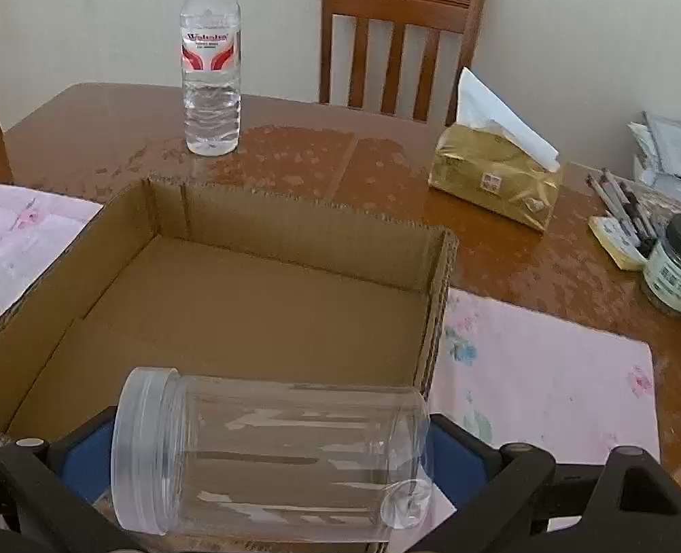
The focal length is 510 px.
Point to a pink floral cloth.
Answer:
[538, 369]

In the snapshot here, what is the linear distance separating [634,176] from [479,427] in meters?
1.117

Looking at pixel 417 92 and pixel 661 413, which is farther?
pixel 417 92

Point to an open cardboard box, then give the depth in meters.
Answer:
(437, 309), 0.302 meters

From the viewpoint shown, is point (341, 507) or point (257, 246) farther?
point (257, 246)

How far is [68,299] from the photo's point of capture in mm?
318

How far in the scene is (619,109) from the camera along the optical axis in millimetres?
1122

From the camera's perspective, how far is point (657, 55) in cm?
99.7

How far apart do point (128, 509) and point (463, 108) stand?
48.5 centimetres

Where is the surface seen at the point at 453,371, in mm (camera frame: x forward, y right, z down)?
(354, 82, 67)

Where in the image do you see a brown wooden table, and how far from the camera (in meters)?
(104, 125), 0.589 meters

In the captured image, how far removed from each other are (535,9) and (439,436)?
121.9cm

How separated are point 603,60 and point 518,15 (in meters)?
0.244

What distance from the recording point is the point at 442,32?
108.3 centimetres

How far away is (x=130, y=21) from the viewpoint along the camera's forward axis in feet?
4.077

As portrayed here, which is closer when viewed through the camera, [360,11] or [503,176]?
[503,176]

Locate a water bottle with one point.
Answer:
(212,58)

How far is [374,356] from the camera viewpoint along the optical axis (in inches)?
13.53

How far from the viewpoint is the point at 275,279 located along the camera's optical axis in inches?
15.40

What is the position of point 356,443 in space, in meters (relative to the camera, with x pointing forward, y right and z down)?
(0.113, 0.004, 0.039)

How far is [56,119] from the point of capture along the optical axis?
0.603 m

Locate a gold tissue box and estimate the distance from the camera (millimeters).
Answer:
(494, 180), 480 millimeters

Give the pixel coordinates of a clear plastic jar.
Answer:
(269, 452)
